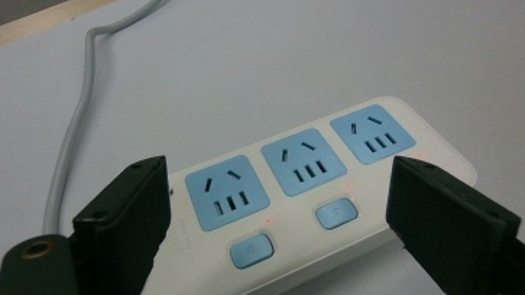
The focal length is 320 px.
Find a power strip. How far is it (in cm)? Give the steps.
Pixel: (278, 206)
Edges: (258, 144), (319, 274)
Apparent span = sqrt((319 - 258)**2 + (274 - 144)**2) = 144 px
Real span ~ 7.1 cm
Depth = focal length * real span / apparent span = 320 * 7.1 / 144 = 15.8 cm
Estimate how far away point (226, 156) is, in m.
0.17
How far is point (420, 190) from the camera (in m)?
0.08
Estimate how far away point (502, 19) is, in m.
0.28
